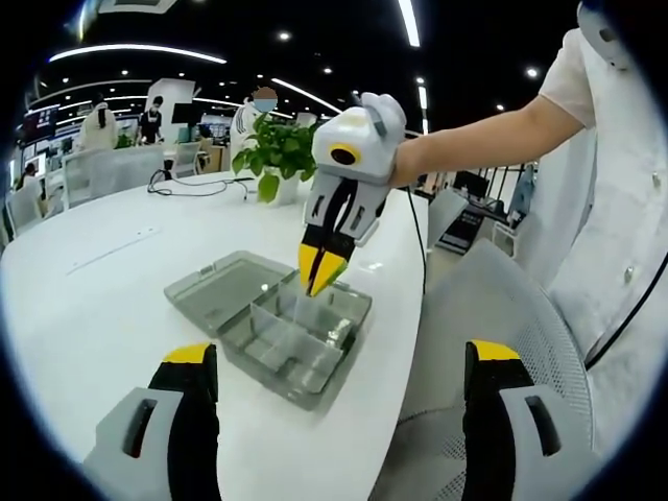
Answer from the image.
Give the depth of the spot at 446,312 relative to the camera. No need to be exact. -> 12 inches
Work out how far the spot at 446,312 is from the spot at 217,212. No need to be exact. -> 24 inches
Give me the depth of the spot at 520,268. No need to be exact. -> 9 inches
